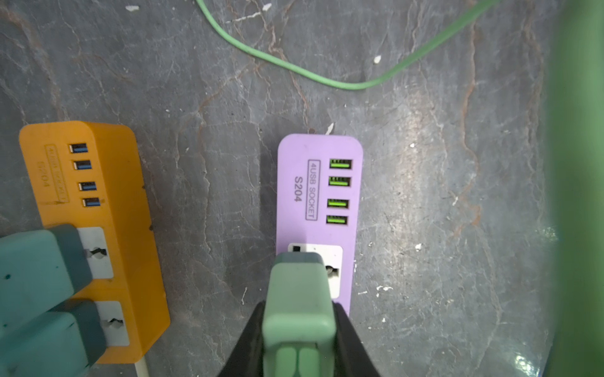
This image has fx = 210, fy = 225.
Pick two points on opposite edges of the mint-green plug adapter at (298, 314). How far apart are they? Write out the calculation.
Actual span ≈ 2.5 cm
Opposite edges: (263, 314), (334, 314)
Span in the image = 334 − 263 = 71 px
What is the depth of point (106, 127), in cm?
13.4
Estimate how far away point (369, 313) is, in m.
0.169
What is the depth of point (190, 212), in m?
0.161
